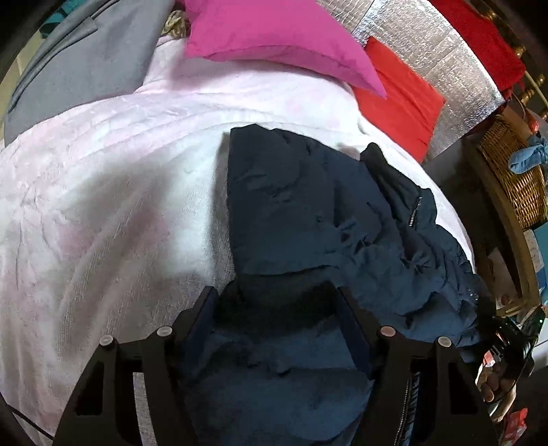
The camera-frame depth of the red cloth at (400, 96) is 51.9 cm.
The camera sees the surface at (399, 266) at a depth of 15.4 cm.
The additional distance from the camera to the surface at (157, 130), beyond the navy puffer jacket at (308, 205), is 3.0 cm.
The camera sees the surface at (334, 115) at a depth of 35.0 cm.
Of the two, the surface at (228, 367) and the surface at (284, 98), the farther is the surface at (284, 98).
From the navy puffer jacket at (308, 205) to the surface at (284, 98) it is 26.1 cm.
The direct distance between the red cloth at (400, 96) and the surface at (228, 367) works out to 84.6 cm.
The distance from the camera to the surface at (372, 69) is 29.4 cm.
